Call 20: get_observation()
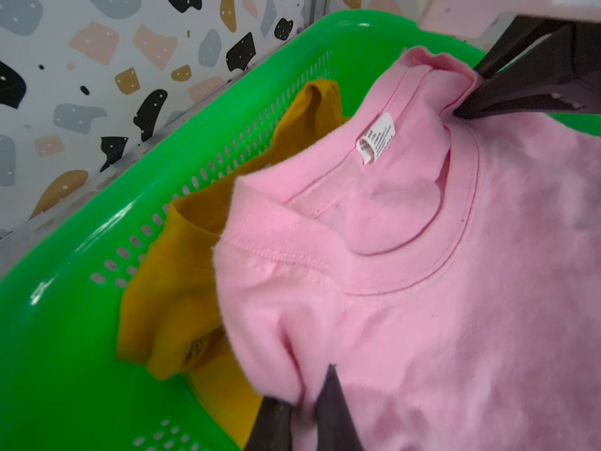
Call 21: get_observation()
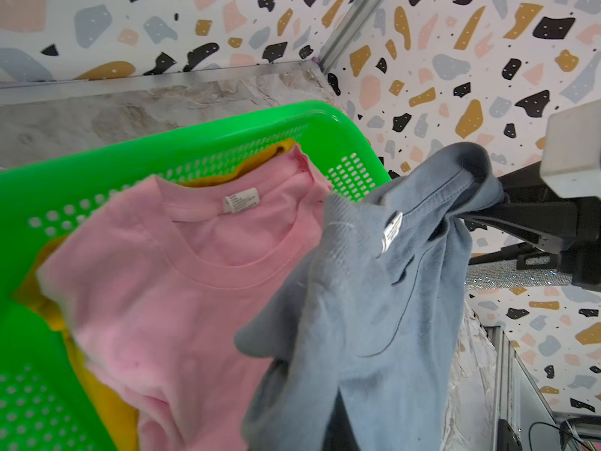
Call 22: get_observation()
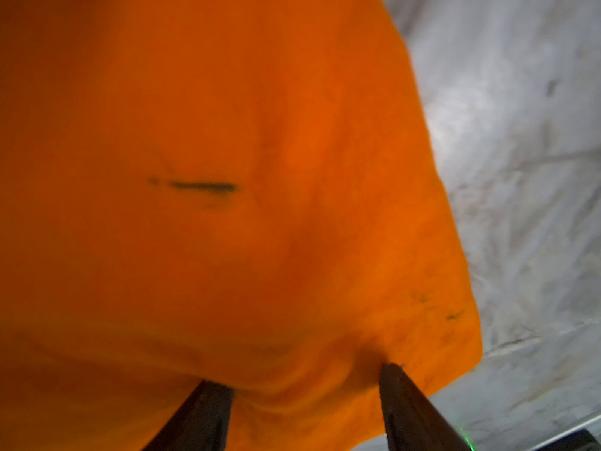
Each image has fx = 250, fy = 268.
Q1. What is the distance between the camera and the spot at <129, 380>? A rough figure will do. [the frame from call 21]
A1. approximately 0.14 m

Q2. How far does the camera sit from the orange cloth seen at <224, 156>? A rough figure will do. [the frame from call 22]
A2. approximately 0.06 m

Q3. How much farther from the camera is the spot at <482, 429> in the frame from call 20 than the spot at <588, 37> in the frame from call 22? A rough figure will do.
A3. 0.05 m

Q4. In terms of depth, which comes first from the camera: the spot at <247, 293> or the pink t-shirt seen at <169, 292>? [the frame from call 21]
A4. the pink t-shirt seen at <169, 292>

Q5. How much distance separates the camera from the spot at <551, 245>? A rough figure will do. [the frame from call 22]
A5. approximately 0.09 m

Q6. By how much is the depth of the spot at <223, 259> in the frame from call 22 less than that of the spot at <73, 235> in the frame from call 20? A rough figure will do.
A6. 0.04 m

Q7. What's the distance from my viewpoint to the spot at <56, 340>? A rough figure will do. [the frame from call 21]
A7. approximately 0.16 m

